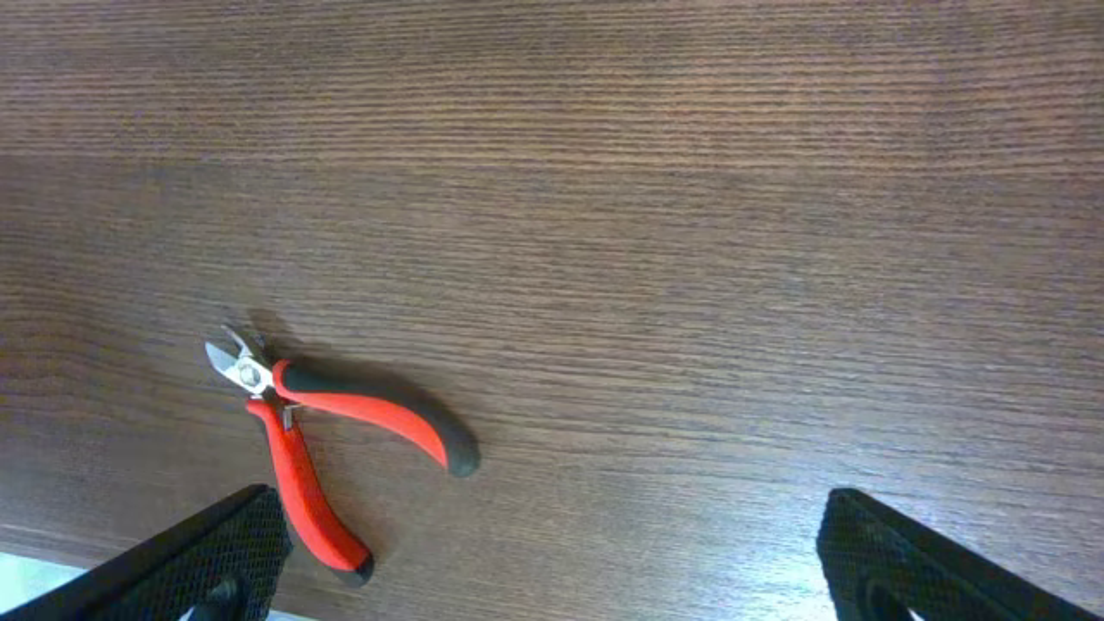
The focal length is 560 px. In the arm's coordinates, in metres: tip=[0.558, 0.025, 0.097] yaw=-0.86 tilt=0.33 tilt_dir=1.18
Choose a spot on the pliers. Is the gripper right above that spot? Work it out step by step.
Pliers: at (282, 387)
Going straight down, the gripper lands at: (592, 370)
Error right in the image ≈ -0.112 m
Error up in the image ≈ -0.009 m
Image right, in the arm's axes = (cos(yaw), sin(yaw)) = (cos(-0.86), sin(-0.86)) = (0.652, -0.758)
Image up, in the arm's axes = (-sin(yaw), cos(yaw)) = (0.758, 0.652)
Move = error right × image right + error up × image up = -0.112 × (0.652, -0.758) + (-0.009) × (0.758, 0.652) = (-0.080, 0.079) m
New position = tip + move = (0.558, 0.025) + (-0.080, 0.079) = (0.478, 0.104) m
Distance to move = √((-0.080)² + 0.079²) = 0.112 m
Lined up (within 0.02 m)? 0.112 ≥ 0.02, so no
